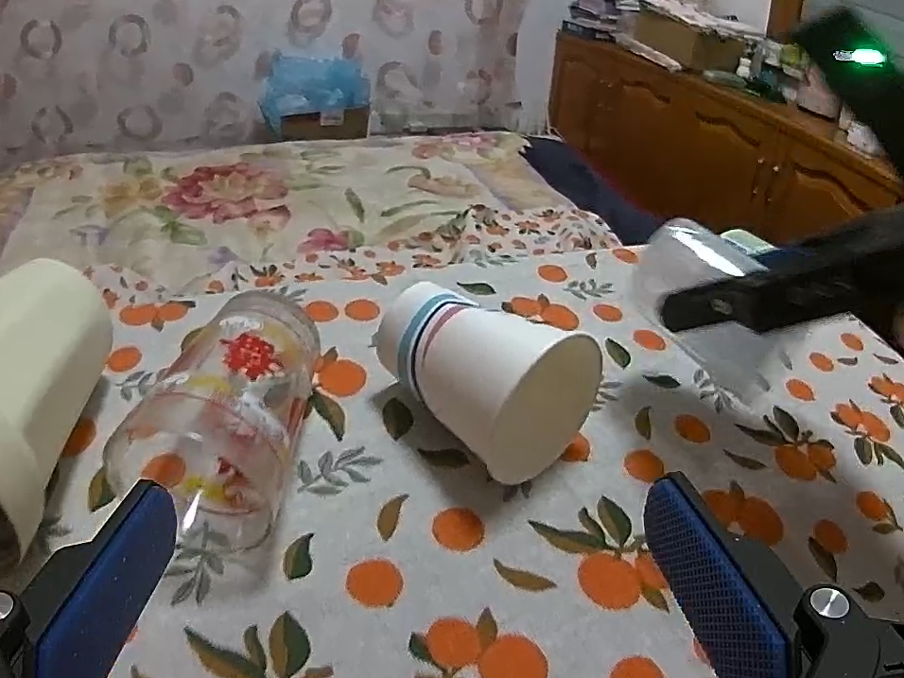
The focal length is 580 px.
Q: If this photo were cut into a left photo and a right photo, which one, left or right, would the wooden cabinet at pixel (715, 139) mostly fit into?
A: Right
Q: If you pull the wooden cabinet at pixel (715, 139) toward the centre of the photo, on which side of it are you, left or right?
A: Left
